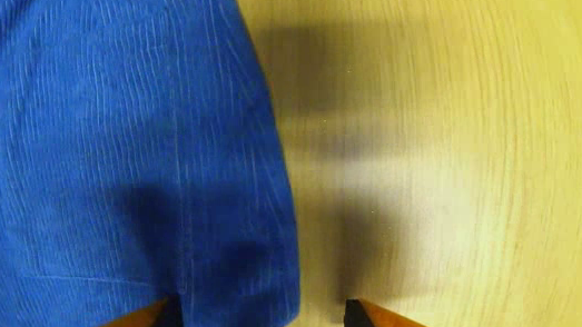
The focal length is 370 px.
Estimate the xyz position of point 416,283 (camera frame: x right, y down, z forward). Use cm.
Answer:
(5.8, 5.9, 14.4)

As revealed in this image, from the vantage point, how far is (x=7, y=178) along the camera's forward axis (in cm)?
15.3

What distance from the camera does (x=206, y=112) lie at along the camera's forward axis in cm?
14.5

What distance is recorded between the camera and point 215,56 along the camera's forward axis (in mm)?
144

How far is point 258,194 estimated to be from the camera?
0.467 ft

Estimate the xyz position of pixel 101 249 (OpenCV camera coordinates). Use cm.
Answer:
(-8.8, 4.7, 14.6)

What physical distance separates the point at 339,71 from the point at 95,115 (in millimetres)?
114

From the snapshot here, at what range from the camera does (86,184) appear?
0.486 feet

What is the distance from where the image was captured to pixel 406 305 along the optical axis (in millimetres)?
144

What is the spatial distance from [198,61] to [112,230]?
0.313 ft

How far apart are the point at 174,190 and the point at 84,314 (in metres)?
0.094

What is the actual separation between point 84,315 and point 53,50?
16.2cm

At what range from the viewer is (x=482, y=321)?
0.141 meters

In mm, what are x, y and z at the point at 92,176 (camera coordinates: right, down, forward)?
(-92, 7, 148)

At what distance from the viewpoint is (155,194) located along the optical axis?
14.5cm

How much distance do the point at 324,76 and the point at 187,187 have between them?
78mm

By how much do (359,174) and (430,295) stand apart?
7.2cm

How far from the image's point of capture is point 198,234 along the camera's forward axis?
5.59 inches
